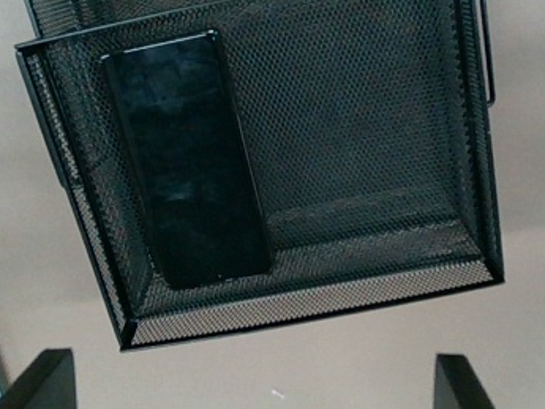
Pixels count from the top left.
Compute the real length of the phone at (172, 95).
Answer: 15.3 cm
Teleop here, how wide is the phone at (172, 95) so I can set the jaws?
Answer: 6.9 cm
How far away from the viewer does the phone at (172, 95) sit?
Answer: 35.0 cm
